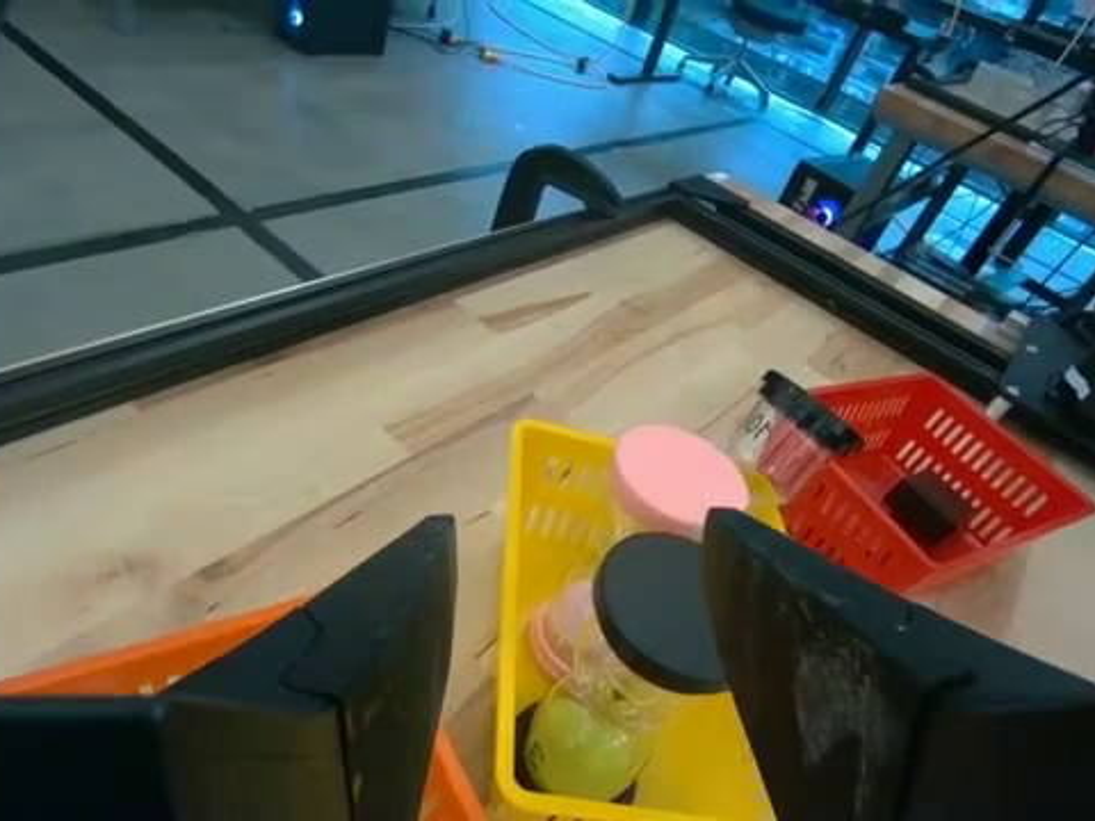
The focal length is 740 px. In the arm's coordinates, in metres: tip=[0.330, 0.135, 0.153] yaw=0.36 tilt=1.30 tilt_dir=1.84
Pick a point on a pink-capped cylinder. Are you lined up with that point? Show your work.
Pink-capped cylinder: at (678, 477)
Where the gripper would land if lowered straight down: below the image
Error right in the image ≈ 0.057 m
Error up in the image ≈ 0.095 m
Image right, in the arm's axes = (cos(yaw), sin(yaw)) = (cos(0.36), sin(0.36)) = (0.936, 0.352)
Image up, in the arm's axes = (-sin(yaw), cos(yaw)) = (-0.352, 0.936)
Move = error right × image right + error up × image up = 0.057 × (0.936, 0.352) + 0.095 × (-0.352, 0.936) = (0.020, 0.109) m
New position = tip + move = (0.330, 0.135) + (0.020, 0.109) = (0.350, 0.244) m
Length of the move = √(0.020² + 0.109²) = 0.111 m
Lined up (within 0.02 m)? 0.111 ≥ 0.02, so no
